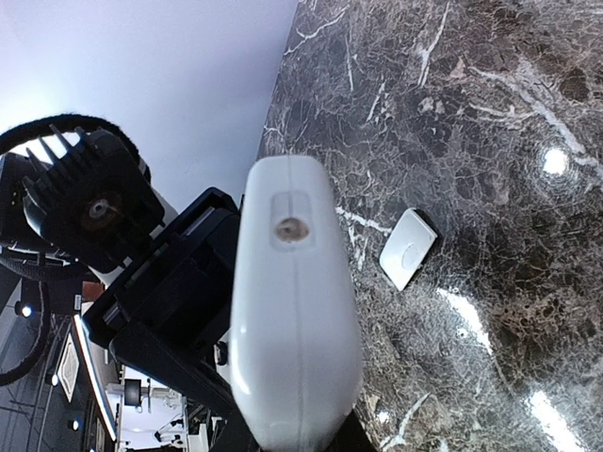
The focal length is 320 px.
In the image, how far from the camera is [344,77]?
1.074 ft

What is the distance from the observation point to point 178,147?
68.4 centimetres

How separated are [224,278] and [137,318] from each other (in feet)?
0.161

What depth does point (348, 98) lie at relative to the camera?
0.316 meters

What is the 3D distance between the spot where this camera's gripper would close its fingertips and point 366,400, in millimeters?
169

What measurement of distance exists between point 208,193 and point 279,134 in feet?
1.355

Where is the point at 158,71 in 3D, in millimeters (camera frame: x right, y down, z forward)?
(-281, -327, 586)

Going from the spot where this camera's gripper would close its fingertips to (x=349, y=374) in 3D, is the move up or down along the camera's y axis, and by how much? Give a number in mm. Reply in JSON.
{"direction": "up", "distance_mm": 30}

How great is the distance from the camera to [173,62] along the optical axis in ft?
1.920

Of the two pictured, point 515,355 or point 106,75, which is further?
point 106,75

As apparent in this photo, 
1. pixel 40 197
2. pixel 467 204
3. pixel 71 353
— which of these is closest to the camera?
pixel 40 197

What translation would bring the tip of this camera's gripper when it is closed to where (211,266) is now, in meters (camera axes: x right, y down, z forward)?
(-0.039, -0.033, 0.057)

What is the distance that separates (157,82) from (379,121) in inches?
21.24

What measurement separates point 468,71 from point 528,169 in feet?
0.258

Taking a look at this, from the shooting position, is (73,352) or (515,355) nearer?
(515,355)

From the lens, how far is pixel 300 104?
464mm

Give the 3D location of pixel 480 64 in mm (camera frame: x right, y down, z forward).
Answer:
(113, -97, 155)

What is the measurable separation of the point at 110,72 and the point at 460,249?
28.00 inches

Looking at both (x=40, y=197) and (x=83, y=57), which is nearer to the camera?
(x=40, y=197)

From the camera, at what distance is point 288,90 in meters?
0.524

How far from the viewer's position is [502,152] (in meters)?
0.143

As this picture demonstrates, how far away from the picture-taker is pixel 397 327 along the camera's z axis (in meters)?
0.211

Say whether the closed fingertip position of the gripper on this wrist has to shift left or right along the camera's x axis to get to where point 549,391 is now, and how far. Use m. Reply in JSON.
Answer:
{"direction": "right", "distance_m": 0.114}

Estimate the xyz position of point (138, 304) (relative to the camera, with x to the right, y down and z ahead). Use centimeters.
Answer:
(-6.8, 3.4, 12.9)

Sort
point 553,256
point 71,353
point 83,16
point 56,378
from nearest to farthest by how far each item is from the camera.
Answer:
point 553,256 < point 83,16 < point 56,378 < point 71,353

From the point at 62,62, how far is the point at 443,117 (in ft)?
2.421

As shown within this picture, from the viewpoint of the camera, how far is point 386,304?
225mm
